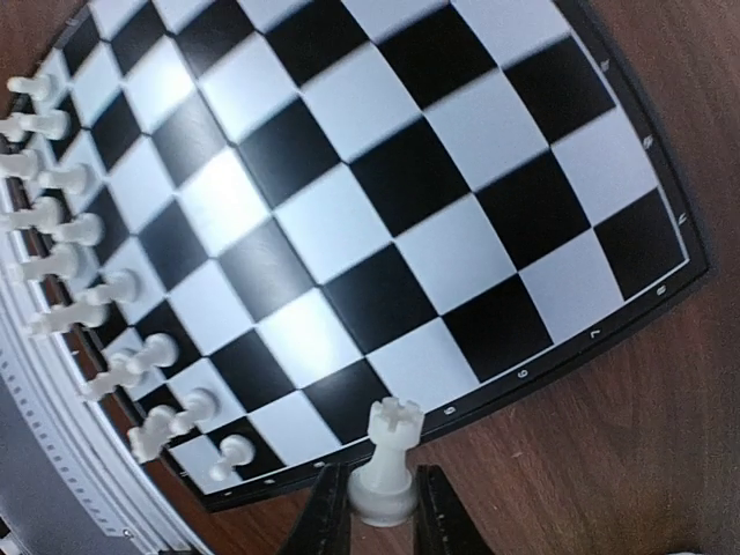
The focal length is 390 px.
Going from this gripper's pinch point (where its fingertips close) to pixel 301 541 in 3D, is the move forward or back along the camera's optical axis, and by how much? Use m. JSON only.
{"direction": "back", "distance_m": 0.032}

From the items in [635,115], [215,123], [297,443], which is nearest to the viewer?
[635,115]

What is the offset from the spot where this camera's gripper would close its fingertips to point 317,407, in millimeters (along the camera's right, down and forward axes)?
(-26, 0, 62)

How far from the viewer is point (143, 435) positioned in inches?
5.89

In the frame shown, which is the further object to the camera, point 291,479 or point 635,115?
point 291,479

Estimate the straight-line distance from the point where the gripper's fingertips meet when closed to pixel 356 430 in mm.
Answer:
63

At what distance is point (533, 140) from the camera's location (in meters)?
0.12

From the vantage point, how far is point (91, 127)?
5.71 inches

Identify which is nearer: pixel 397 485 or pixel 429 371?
pixel 397 485

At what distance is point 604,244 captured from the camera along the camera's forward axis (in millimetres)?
123

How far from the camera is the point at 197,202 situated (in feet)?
0.47

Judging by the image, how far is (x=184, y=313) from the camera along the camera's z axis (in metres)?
0.15

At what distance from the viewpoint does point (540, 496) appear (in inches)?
6.53

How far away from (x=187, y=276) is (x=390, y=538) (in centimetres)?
17.3

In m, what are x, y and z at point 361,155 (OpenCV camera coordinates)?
(-0.005, -0.041, 0.130)

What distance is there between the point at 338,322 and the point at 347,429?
4.8 cm

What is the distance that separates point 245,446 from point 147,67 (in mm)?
176

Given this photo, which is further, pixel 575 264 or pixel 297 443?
pixel 297 443

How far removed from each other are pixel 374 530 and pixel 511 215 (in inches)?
7.02

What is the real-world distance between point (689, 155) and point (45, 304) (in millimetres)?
364

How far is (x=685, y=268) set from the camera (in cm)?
11.9

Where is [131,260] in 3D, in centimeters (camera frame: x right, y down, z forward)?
(-11.1, -0.6, 15.4)

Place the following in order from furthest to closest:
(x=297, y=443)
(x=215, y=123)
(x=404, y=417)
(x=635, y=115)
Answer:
(x=297, y=443)
(x=215, y=123)
(x=635, y=115)
(x=404, y=417)

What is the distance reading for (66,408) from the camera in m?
0.21

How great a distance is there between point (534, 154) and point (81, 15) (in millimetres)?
230

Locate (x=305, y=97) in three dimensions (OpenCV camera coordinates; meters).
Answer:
(-0.025, -0.063, 0.128)

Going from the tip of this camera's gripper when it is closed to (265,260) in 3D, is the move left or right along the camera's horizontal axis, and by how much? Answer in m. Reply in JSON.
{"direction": "left", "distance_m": 0.043}
